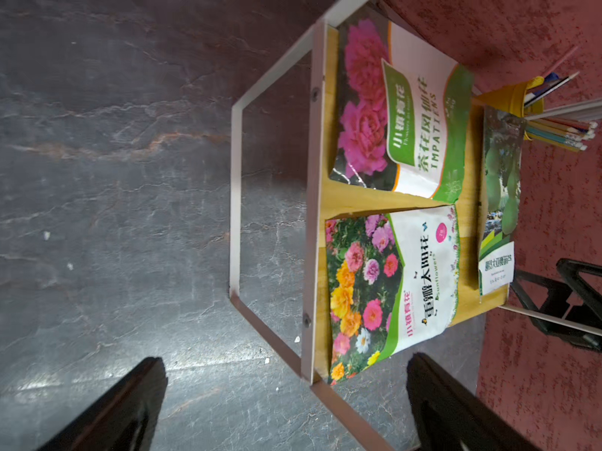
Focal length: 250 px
Comparing the point at <554, 313> with the sunflower bag @ <395, 280>, the nearer to the camera is the sunflower bag @ <395, 280>.
Comparing the point at <208, 216> with the point at <578, 382>, the nearer to the camera is the point at <208, 216>.
Comparing the point at <544, 365> with the point at <42, 247>, the nearer to the camera is the point at <42, 247>.
